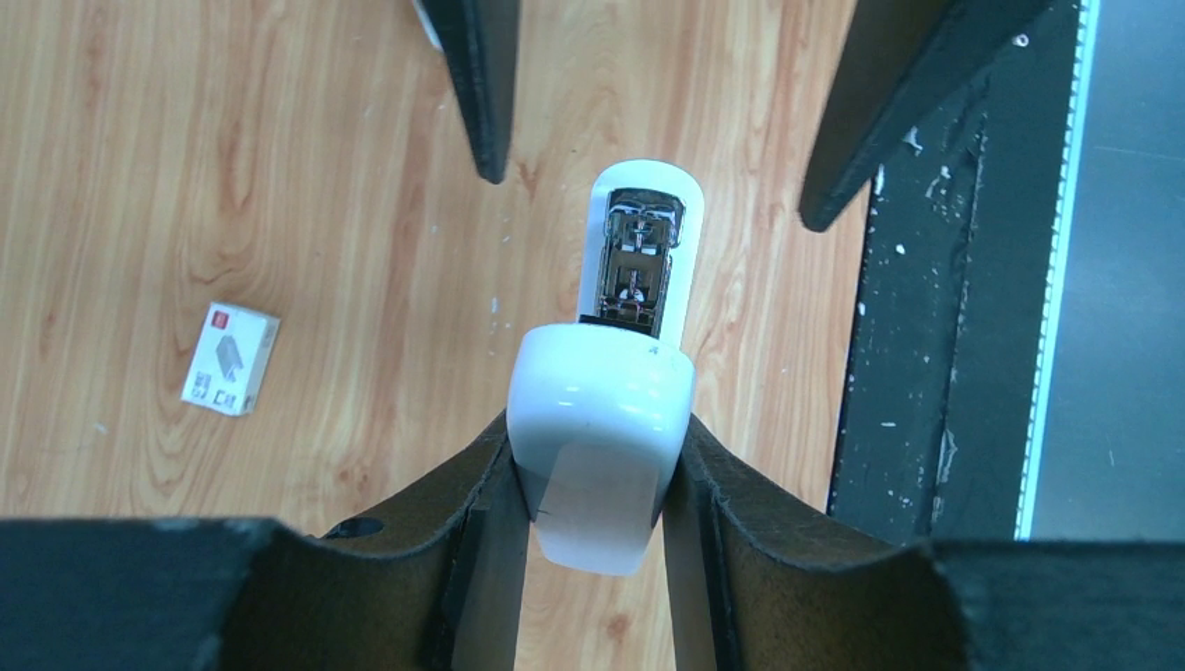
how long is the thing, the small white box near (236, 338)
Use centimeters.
~5.5 cm
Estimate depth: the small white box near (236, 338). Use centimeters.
~31.1 cm
